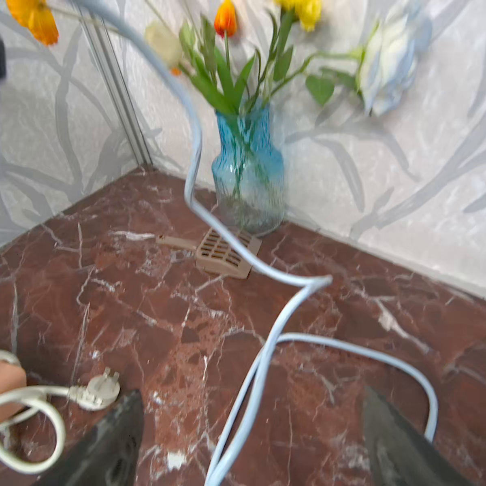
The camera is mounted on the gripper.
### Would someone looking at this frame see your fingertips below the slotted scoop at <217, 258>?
Yes

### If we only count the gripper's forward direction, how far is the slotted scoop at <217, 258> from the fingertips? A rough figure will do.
About 13 in

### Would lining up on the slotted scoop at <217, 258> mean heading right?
No

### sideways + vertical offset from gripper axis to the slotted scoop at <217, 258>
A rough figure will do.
2 in to the left, then 5 in down

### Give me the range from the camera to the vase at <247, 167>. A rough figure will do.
About 17 in

